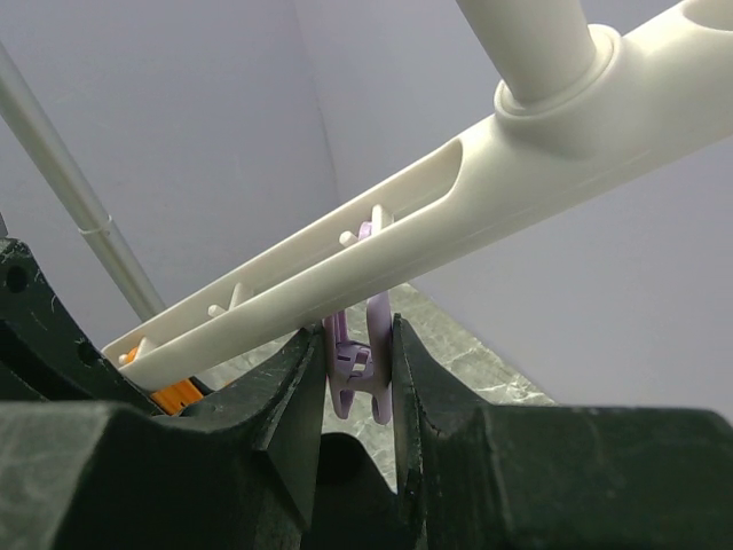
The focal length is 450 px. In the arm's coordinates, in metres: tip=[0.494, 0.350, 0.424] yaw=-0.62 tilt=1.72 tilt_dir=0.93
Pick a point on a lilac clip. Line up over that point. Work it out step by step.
Lilac clip: at (345, 352)
Spot straight below the gripper: (359, 328)
Gap right in the image ≈ -0.003 m
Gap up in the image ≈ -0.011 m
Image right, in the arm's axes = (cos(yaw), sin(yaw)) = (cos(-0.62), sin(-0.62)) = (0.814, -0.581)
Image up, in the arm's axes = (-sin(yaw), cos(yaw)) = (0.581, 0.814)
Move = gap right * image right + gap up * image up = -0.003 * (0.814, -0.581) + (-0.011) * (0.581, 0.814) = (-0.009, -0.007) m
Target = tip + move = (0.494, 0.350) + (-0.009, -0.007) = (0.485, 0.343) m
Length of the move = sqrt((-0.009)^2 + (-0.007)^2) = 0.011 m
Lined up before moving (within 0.02 m)? 0.011 < 0.02, so yes
